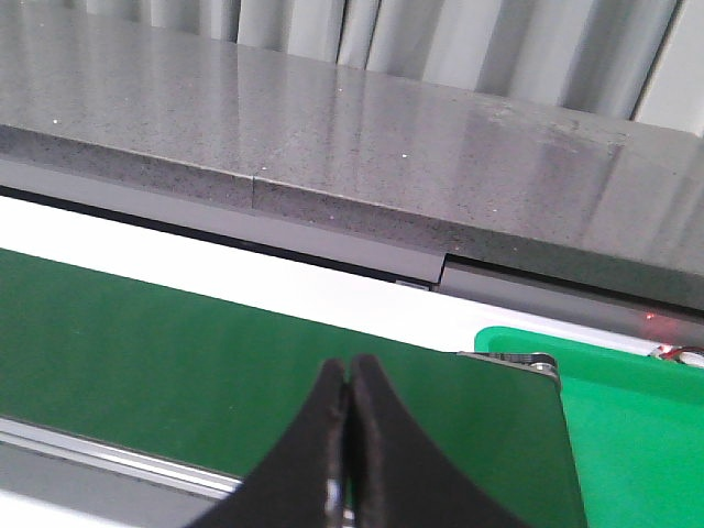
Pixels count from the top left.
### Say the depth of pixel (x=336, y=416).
0.087 metres

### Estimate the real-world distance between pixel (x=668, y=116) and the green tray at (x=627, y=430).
0.678 metres

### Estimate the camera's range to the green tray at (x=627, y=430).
0.449 metres

